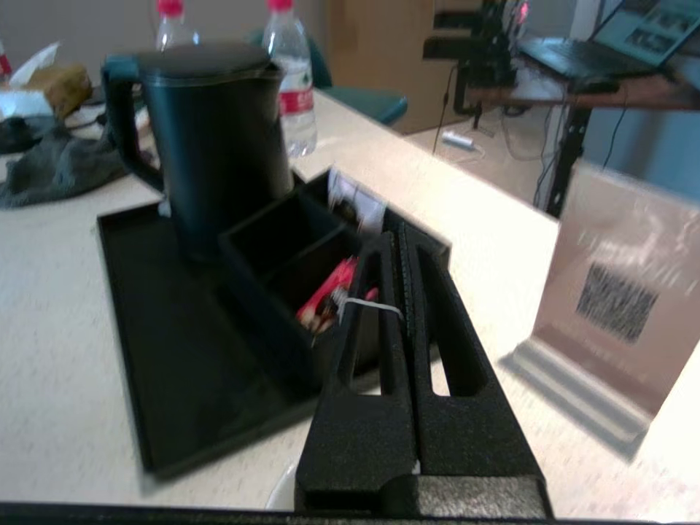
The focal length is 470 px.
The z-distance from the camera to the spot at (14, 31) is 64.6 in.
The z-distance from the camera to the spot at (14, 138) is 30.0 in.
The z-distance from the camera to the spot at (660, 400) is 11.6 in.
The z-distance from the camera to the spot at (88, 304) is 17.3 in.
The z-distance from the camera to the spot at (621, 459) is 11.4 in.
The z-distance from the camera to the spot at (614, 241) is 11.1 in.
